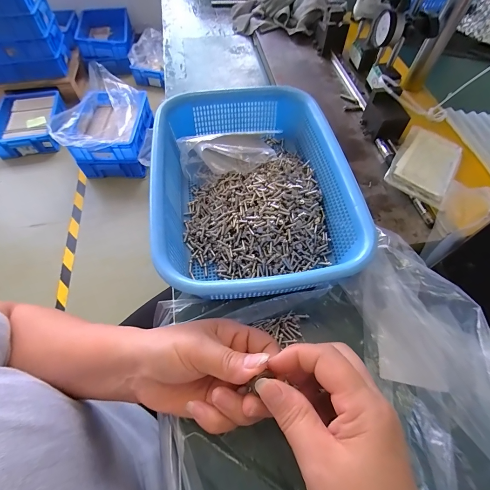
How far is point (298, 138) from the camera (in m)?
0.303
